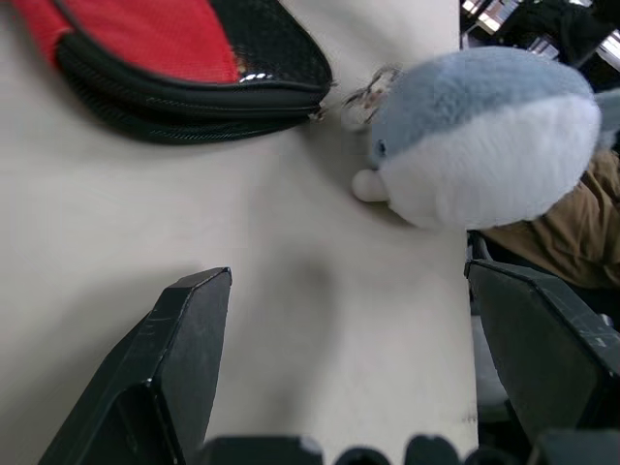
What's the depth to the plush located at x=484, y=136?
(A) 3 in
(B) 5 in
B

How much more remote from the camera is the point at x=460, y=170 than the point at x=294, y=419?
(A) 2 in
(B) 1 in
(C) 7 in
(D) 4 in
B

Is it the point at x=393, y=112 or the point at x=189, y=445 that's closer to the camera?
(A) the point at x=393, y=112
(B) the point at x=189, y=445
B

